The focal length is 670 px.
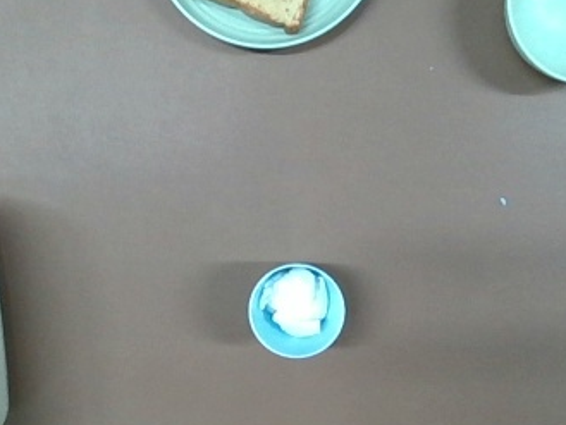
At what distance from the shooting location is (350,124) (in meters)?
0.604

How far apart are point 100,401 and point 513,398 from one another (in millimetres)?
391

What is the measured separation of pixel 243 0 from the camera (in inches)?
22.64

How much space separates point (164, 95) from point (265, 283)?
0.627 feet

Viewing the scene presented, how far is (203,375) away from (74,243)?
0.570ft

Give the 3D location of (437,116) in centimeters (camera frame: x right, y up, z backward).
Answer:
(13.5, 8.4, -60.3)

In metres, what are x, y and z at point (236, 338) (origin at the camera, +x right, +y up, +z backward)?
(-0.044, -0.118, -0.619)

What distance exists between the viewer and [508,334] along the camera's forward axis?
2.021 feet

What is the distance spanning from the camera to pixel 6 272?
2.014ft

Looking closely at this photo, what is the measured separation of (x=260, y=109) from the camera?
603 mm

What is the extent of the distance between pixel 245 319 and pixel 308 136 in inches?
6.96

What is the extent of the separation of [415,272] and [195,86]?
10.23 inches

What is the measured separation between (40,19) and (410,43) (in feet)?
1.076

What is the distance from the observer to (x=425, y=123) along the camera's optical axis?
60.3cm

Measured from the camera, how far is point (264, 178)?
608 millimetres

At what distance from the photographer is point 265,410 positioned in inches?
24.54

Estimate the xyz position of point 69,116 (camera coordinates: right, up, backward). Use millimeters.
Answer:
(-194, 87, -604)

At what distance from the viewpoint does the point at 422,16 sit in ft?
1.956
